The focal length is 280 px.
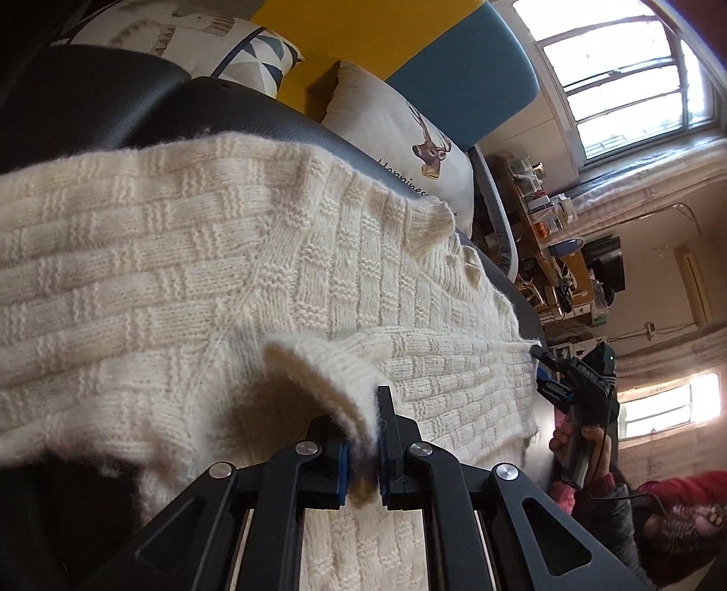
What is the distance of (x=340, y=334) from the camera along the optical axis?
0.481 feet

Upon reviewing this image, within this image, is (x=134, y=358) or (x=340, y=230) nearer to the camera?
(x=134, y=358)

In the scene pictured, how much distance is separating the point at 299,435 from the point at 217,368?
0.151ft

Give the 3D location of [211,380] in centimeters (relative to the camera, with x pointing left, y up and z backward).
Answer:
(5.8, -2.4, -9.5)

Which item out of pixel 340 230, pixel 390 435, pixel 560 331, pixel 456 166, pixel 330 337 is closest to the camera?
pixel 390 435

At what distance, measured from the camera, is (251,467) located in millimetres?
71

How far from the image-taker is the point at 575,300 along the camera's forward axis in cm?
162.8

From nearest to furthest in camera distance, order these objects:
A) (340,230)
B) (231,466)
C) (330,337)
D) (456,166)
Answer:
(231,466) < (330,337) < (340,230) < (456,166)

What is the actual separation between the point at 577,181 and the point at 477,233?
1041 millimetres

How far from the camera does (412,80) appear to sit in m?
0.519

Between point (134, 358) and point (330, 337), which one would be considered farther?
point (330, 337)

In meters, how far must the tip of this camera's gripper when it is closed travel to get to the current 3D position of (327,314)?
0.043

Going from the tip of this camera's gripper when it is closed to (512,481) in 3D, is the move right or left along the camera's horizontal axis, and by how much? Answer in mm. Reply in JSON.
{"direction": "right", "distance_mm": 41}

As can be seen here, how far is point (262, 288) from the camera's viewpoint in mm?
120

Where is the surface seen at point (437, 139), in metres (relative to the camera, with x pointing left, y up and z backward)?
(-0.185, 0.441, -0.573)

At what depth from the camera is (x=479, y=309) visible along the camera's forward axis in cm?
28.8

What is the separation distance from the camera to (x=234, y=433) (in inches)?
3.82

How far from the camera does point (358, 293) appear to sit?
0.164 metres

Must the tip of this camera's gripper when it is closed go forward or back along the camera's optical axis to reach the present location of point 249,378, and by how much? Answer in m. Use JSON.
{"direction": "back", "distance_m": 0.024}

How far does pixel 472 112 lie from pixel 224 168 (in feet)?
2.713

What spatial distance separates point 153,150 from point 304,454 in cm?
15.0

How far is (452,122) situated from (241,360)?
0.856m

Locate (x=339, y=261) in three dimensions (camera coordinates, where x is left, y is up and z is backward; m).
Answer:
(0.014, 0.033, -0.160)

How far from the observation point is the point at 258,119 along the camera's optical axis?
6.25 inches

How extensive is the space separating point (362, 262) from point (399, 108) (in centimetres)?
53.9

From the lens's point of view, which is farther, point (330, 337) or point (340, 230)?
point (340, 230)

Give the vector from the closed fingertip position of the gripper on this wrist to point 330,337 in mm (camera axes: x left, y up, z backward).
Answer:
(16, 25, -11)
